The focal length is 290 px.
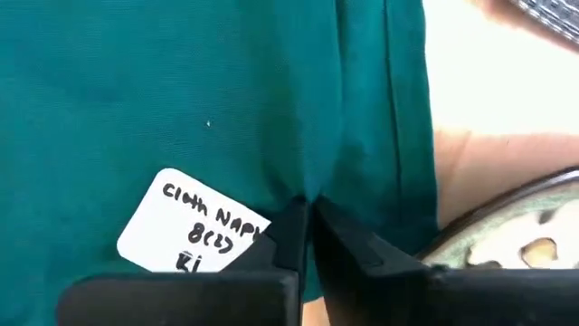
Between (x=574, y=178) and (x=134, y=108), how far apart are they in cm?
14.6

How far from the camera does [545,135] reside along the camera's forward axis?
106mm

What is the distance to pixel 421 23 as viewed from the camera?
3.89 inches

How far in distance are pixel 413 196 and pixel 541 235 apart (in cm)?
4.4

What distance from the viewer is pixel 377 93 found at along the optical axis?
104 mm

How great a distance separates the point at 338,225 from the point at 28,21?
122 mm

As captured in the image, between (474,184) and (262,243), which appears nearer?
(262,243)

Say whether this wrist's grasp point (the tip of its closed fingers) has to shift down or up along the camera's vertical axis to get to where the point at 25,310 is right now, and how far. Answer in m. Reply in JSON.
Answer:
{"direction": "down", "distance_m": 0.040}

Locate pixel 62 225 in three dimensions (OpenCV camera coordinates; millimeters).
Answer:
(-88, 24, 113)

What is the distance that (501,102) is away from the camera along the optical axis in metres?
0.104

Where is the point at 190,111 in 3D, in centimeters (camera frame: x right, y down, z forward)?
(-3.6, -1.9, 10.6)

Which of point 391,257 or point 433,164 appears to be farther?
point 433,164

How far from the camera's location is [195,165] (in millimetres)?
109

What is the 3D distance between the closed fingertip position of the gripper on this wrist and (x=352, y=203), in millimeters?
14

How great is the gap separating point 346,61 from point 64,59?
0.323 feet

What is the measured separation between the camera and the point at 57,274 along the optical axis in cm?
11.5

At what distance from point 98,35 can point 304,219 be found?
9.4 cm

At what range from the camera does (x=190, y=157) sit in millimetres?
109

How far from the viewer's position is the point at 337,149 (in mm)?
107

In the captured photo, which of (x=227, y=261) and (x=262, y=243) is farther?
(x=227, y=261)

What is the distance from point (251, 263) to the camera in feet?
0.197

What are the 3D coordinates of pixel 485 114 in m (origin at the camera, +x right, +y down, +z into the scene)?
(0.071, -0.018, 0.105)

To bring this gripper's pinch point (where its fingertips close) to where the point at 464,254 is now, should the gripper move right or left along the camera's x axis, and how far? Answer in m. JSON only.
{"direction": "right", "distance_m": 0.050}

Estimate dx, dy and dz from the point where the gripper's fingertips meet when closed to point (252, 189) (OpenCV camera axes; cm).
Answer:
(-2.4, -0.9, 0.1)

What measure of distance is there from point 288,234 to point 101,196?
0.082m
